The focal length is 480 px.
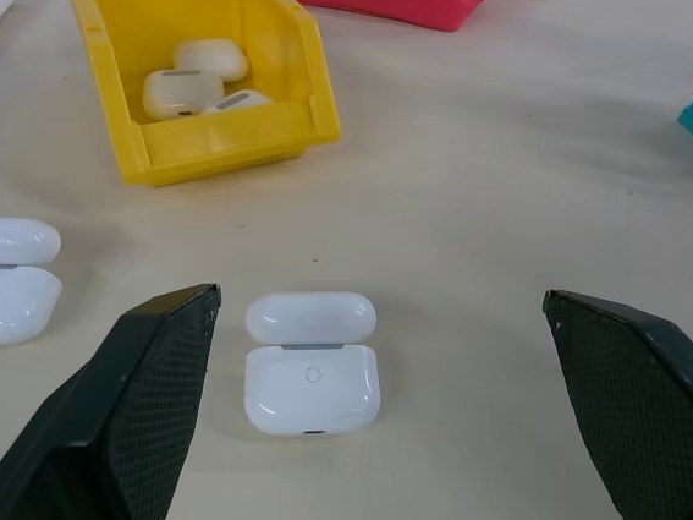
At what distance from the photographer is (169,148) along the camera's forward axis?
0.823 ft

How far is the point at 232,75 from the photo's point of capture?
13.21 inches

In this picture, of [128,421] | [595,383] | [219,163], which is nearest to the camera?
[128,421]

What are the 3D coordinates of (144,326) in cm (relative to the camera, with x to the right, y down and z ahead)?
(-3.0, 1.0, 7.2)

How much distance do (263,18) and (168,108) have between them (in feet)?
0.275

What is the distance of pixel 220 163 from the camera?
0.869 feet

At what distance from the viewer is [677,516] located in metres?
0.061

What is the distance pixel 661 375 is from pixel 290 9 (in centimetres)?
28.0

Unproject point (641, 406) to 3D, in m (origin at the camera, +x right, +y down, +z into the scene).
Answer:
(0.044, 0.022, 0.070)

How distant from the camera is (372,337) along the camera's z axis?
222mm

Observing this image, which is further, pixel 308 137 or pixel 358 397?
pixel 308 137

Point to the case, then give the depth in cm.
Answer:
(312, 376), 18.6 cm

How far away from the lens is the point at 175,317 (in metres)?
0.077

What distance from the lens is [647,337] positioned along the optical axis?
70 millimetres

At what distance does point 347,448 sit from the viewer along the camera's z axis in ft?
0.608

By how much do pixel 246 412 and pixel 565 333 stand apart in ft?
0.465

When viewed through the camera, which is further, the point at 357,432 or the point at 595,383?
the point at 357,432

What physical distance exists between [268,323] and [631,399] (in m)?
0.142
